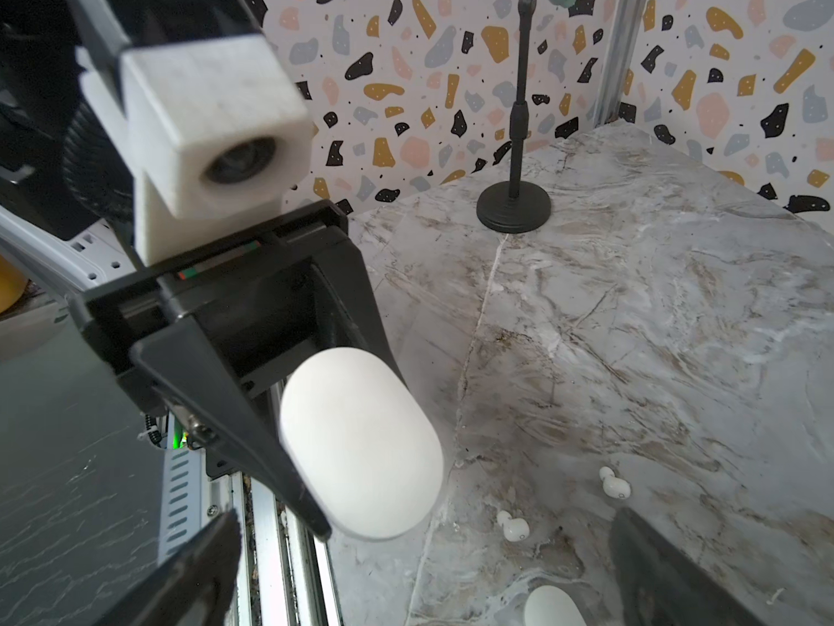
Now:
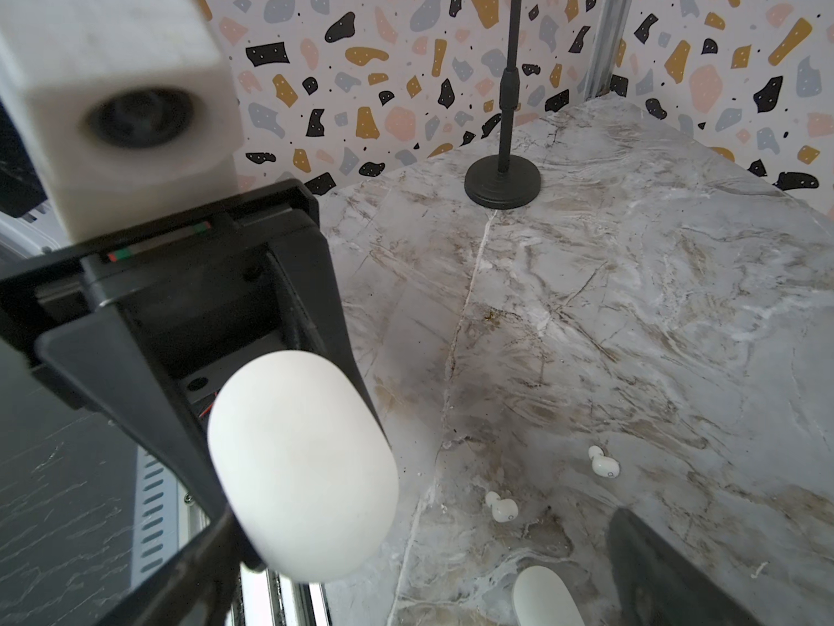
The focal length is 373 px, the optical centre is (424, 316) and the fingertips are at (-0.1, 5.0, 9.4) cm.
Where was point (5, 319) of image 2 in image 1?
[98, 332]
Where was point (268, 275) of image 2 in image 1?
[309, 286]
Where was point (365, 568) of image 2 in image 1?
[379, 583]
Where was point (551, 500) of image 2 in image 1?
[562, 521]
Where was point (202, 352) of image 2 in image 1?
[249, 358]
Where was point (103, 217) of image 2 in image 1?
[178, 241]
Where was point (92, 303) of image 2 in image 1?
[170, 315]
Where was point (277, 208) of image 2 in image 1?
[313, 226]
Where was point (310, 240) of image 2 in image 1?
[348, 252]
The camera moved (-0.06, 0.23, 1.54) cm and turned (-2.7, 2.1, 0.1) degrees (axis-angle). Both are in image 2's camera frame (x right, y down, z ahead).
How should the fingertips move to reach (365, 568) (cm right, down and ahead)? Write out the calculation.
Match in image 1: (379, 583)
Lens distortion: small
With the camera's turn undone = (379, 583) rotated by (2.7, -2.1, -0.1) degrees = (367, 559)
Shift in y = 559 - 568 = -9 px, too small to triangulate
Depth by eye ≈ 30.1 cm
Right of the camera ≈ -4.8 cm
Down from the camera ≈ 19.0 cm
From the fingertips = (right, down, depth) - fingertips = (-4.8, 19.0, 30.1) - (-0.1, 5.0, 9.4) = (-4.7, 14.0, 20.7) cm
Is that point where the fingertips would close? no
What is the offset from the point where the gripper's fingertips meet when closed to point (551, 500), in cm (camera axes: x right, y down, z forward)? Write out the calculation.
Match in image 1: (562, 521)
Lens distortion: small
With the camera's turn undone = (562, 521) rotated by (2.7, -2.1, -0.1) degrees = (544, 496)
Shift in x = 544 - 551 = -7 px, too small to triangulate
Depth by eye ≈ 31.8 cm
Right of the camera ≈ 10.8 cm
Down from the camera ≈ 14.7 cm
From the fingertips = (right, down, depth) - fingertips = (10.8, 14.7, 31.8) - (-0.1, 5.0, 9.4) = (10.9, 9.7, 22.4) cm
Is that point where the fingertips would close? no
